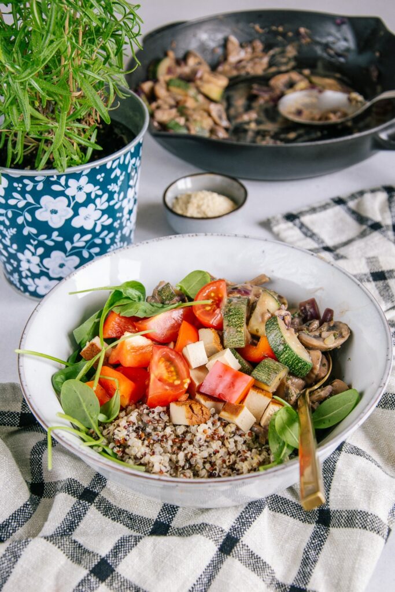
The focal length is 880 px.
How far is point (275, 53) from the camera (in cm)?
102.6
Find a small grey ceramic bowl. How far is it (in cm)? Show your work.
Pixel: (209, 186)
Endpoints: (165, 208), (246, 195)
Apparent size = √((246 − 165)² + (208 − 195)²) = 82 px
Real size ≈ 7.4 cm
Depth = focal length × real size / apparent size = 880 × 7.4 / 82 = 79.4 cm
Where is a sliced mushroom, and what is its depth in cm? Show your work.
Pixel: (323, 335)
Endpoints: (298, 336), (350, 333)
Apparent size = √((350 − 298)² + (336 − 333)²) = 52 px
Real size ≈ 3.5 cm
Depth = focal length × real size / apparent size = 880 × 3.5 / 52 = 59.2 cm
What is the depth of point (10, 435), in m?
0.604
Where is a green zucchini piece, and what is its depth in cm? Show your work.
Pixel: (288, 347)
Endpoints: (269, 319), (306, 373)
Apparent size = √((306 − 269)² + (373 − 319)²) = 65 px
Real size ≈ 4.3 cm
Depth = focal length × real size / apparent size = 880 × 4.3 / 65 = 58.2 cm
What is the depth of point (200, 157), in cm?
81.4
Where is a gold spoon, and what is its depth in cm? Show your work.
Pixel: (310, 451)
Endpoints: (310, 509), (327, 354)
Apparent size = √((327 − 310)² + (509 − 354)²) = 156 px
Real size ≈ 8.7 cm
Depth = focal length × real size / apparent size = 880 × 8.7 / 156 = 49.1 cm
